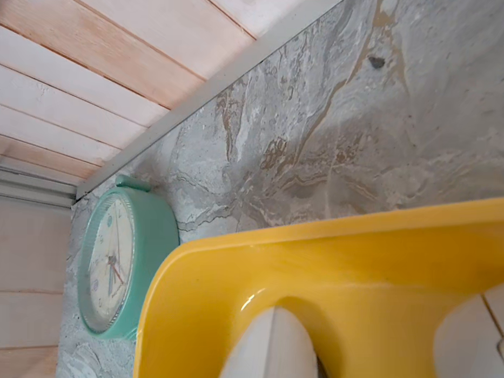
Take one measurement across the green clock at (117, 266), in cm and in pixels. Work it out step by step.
True size ≈ 12.1 cm
Edges: (89, 328), (151, 194)
Size in pixels = √((151 − 89)² + (328 − 194)²) = 148 px
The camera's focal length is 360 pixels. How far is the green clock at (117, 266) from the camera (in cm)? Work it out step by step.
Distance from the camera = focal length × true size ÷ size in pixels = 360 × 12.1 ÷ 148 = 29.4 cm
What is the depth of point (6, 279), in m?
0.51
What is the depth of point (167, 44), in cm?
30.7
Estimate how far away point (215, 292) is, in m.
0.21
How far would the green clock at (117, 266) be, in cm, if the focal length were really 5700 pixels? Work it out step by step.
Distance from the camera = focal length × true size ÷ size in pixels = 5700 × 12.1 ÷ 148 = 466.0 cm
